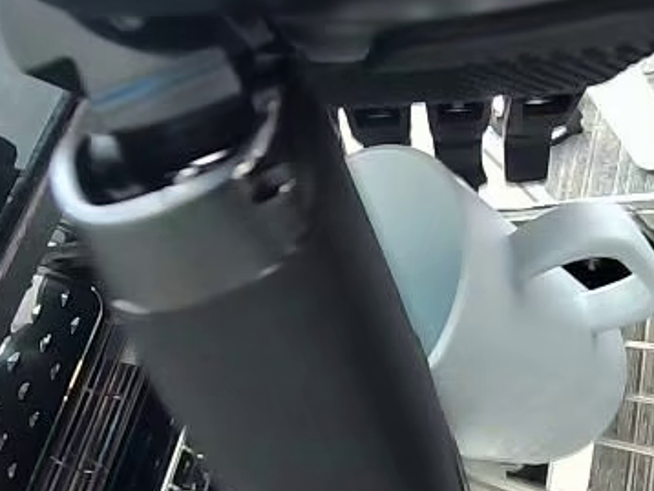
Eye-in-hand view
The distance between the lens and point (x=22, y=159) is 0.208 m.
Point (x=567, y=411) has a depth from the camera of 0.169 m.
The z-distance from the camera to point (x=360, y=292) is 0.070 m.
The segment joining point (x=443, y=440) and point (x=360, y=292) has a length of 0.033 m.
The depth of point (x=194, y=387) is 0.071 m.
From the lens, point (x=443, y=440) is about 0.086 m away.
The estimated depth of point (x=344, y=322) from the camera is 0.069 m.
